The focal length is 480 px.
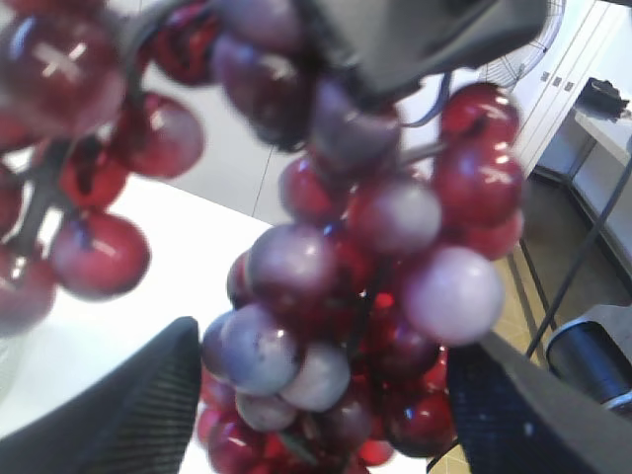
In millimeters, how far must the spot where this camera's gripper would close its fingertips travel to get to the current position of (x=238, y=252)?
538

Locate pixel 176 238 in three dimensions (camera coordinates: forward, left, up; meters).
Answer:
(0.632, 0.182, -0.023)

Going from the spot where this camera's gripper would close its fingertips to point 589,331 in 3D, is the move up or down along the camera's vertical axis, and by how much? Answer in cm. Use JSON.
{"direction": "down", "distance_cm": 6.3}

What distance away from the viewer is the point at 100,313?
49.2 centimetres

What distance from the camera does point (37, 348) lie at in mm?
437

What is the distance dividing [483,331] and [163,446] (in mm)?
66

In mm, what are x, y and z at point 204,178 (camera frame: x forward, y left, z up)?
(1339, 308, 117)

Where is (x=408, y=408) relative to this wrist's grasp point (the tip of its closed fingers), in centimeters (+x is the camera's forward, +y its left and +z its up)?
(-0.4, -2.0, -1.3)

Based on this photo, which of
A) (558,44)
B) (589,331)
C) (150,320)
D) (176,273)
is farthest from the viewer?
(558,44)

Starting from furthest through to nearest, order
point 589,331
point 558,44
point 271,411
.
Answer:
1. point 558,44
2. point 589,331
3. point 271,411

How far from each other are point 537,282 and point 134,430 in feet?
7.757

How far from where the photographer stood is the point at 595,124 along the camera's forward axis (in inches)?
79.82

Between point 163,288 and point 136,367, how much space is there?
0.481m

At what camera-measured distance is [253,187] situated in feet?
4.366

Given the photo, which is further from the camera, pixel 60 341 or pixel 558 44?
pixel 558 44

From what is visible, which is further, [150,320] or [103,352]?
[150,320]

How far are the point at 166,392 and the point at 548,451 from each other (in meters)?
0.067

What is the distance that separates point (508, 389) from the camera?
87mm

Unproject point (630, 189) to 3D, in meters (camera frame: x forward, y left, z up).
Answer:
(2.625, -1.681, 0.169)

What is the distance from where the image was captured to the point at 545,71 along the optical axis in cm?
222.5

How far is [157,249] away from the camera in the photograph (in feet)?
1.973

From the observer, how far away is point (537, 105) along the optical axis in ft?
7.538

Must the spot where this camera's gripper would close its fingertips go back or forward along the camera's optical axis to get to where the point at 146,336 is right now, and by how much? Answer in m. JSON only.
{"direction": "forward", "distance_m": 0.365}

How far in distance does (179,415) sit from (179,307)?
450 millimetres

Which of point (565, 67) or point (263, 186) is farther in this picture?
point (565, 67)

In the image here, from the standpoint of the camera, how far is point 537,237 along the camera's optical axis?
2.617 m

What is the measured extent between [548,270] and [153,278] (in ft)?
7.216
